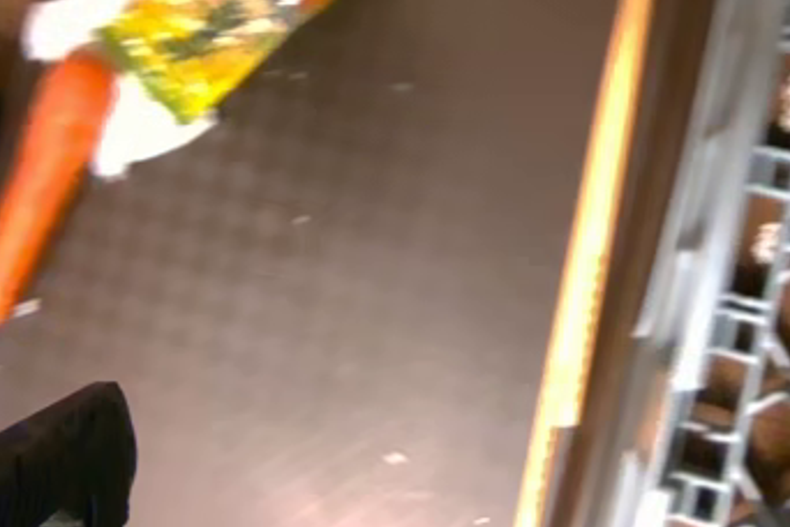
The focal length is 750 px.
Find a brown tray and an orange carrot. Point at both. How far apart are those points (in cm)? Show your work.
Brown tray: pixel (301, 283), depth ≈ 33.6 cm
Orange carrot: pixel (63, 116), depth ≈ 33.0 cm
Gap in the image plane ≈ 12.8 cm
Depth gap = 33.6 - 33.0 = 0.6 cm
Total distance = √(gap in the image plane² + depth gap²) = √(12.8² + 0.6²) = 12.8 cm
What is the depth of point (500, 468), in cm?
31.7
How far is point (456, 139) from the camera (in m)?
0.33
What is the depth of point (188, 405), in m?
0.34
